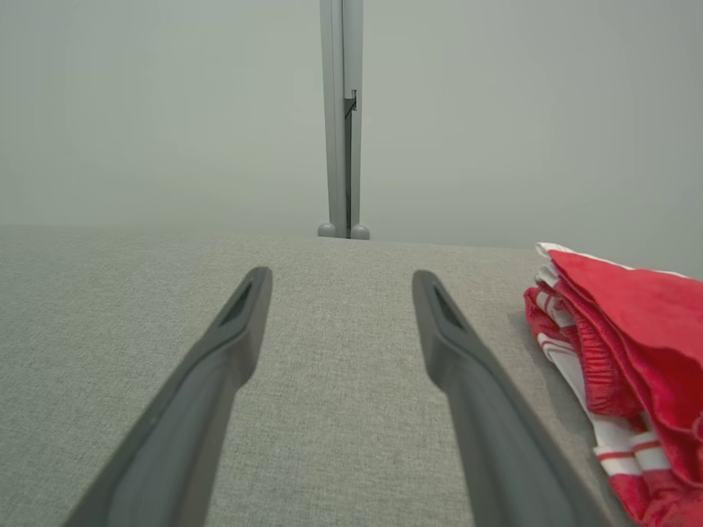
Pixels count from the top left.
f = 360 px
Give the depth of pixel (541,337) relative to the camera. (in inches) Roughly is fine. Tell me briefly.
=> Depth: 10 inches.
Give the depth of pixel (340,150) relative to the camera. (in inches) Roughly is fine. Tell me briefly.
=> Depth: 27 inches.
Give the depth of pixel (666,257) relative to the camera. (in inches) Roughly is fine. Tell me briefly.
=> Depth: 27 inches.
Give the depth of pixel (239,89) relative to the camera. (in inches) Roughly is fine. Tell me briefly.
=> Depth: 26 inches.
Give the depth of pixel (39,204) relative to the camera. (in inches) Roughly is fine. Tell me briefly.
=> Depth: 34 inches.
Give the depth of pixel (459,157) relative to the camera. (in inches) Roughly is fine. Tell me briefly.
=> Depth: 26 inches.
